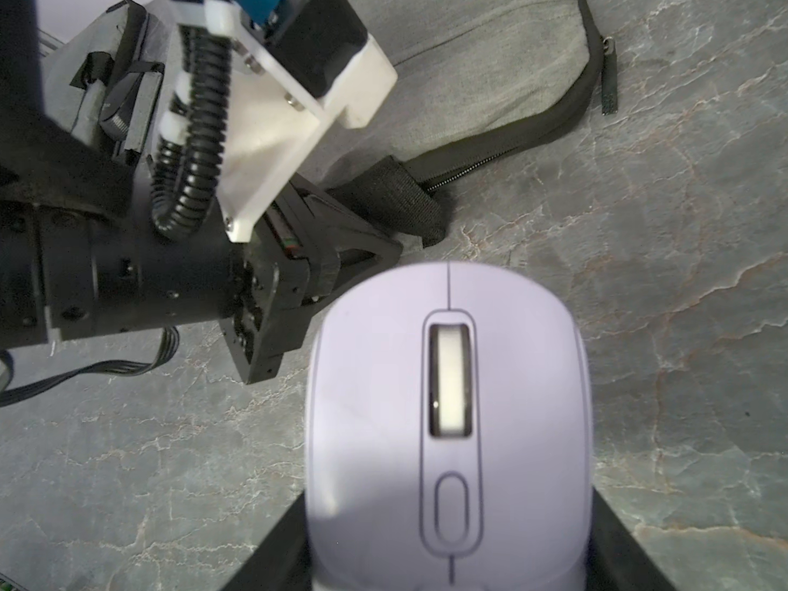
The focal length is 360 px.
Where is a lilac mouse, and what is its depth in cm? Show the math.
Position in the image: (448, 429)
Edges: (306, 439), (591, 439)
Size in the image = 591 - 306 = 285 px
Actual size: about 5.4 cm
Distance = focal length * actual size / size in the image = 360 * 5.4 / 285 = 6.8 cm
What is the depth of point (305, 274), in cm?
13.7
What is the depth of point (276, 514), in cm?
24.8
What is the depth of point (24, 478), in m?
0.415
